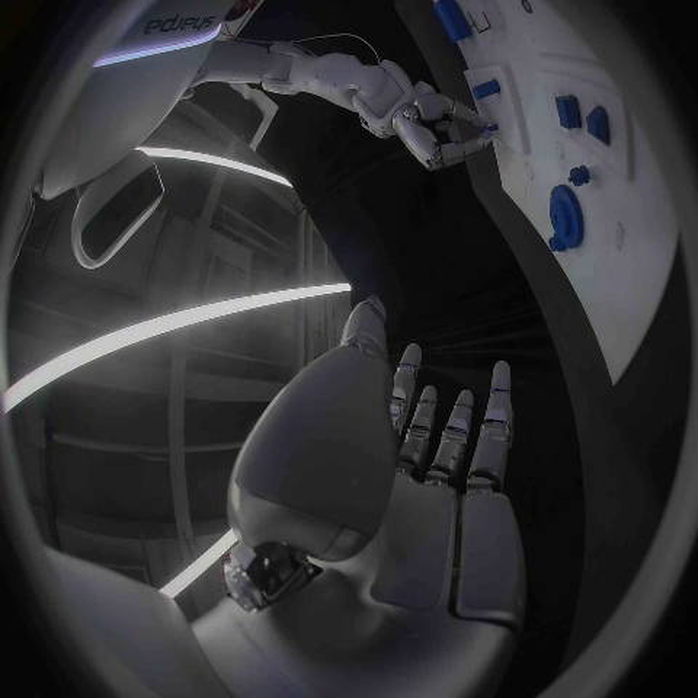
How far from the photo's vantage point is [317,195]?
4.378 ft

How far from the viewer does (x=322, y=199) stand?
1.326 meters

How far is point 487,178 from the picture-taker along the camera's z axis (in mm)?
360

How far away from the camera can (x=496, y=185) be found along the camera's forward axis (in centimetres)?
32.4

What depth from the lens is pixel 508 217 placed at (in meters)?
0.322

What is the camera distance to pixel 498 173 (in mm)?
294

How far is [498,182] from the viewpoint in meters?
0.312
